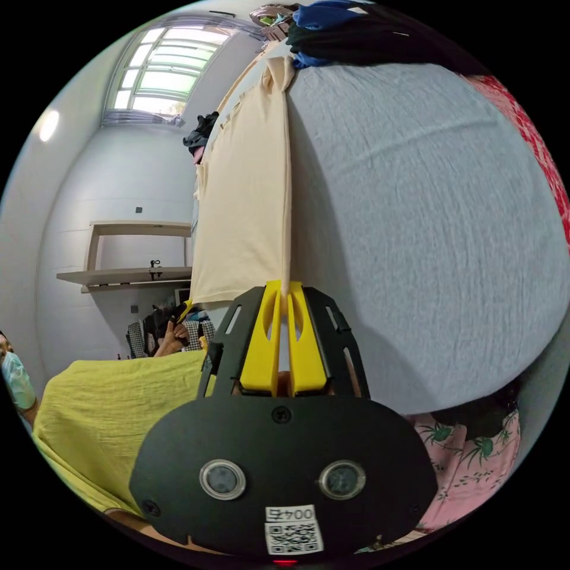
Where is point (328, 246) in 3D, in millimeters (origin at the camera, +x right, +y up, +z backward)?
(64, 63, -231)

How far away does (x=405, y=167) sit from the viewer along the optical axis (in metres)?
0.133

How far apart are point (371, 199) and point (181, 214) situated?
11.151 ft

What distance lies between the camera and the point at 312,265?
255 millimetres

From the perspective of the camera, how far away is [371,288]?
0.188 metres

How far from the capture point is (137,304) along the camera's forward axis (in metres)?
2.042

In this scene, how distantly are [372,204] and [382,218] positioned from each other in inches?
0.92

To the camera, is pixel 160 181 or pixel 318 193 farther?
pixel 160 181

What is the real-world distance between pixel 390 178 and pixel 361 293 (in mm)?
152

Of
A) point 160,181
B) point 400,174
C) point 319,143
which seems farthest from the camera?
point 160,181

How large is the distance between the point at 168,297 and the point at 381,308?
2.998 meters

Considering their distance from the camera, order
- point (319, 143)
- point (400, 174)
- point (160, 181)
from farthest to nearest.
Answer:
point (160, 181) → point (319, 143) → point (400, 174)

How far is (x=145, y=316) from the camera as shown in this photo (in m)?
2.095

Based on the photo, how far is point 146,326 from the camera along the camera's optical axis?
179.3 cm

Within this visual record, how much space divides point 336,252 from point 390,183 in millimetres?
118

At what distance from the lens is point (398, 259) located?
0.160 m

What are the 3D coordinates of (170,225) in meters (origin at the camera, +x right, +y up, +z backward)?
(-2.065, 1.143, -2.448)

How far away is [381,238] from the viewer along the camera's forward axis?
173mm

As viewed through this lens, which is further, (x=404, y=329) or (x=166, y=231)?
(x=166, y=231)

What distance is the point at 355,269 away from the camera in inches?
7.95

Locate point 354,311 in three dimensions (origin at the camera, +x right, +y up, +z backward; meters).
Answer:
(0.093, -0.030, -0.207)

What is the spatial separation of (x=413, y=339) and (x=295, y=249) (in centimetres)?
22.0

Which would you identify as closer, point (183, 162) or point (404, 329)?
point (404, 329)
